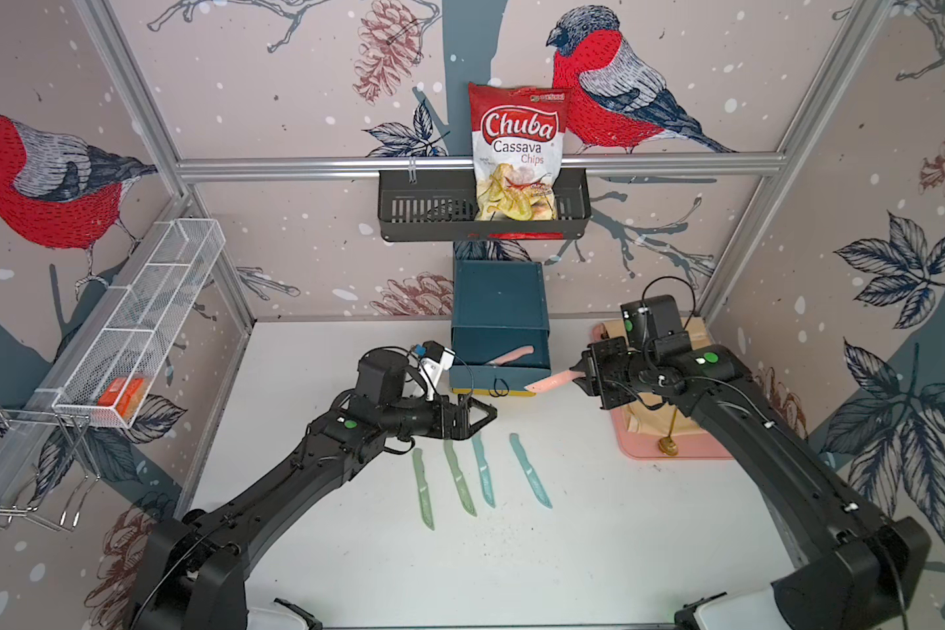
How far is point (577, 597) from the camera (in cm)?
80.9
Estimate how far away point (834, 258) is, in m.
0.847
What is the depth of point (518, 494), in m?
0.930
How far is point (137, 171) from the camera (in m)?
0.869
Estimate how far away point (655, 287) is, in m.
0.613
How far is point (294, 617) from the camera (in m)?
0.637
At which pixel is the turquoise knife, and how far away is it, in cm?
(518, 446), 99.1 cm
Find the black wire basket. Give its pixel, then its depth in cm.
(418, 204), 95.8 cm
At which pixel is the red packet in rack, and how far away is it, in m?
(121, 394), 0.649 m
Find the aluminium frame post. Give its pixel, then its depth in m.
(158, 132), 0.876 m
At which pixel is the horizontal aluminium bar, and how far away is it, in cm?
(184, 161), 94.4 cm
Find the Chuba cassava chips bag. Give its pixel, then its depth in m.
(518, 133), 0.835 m
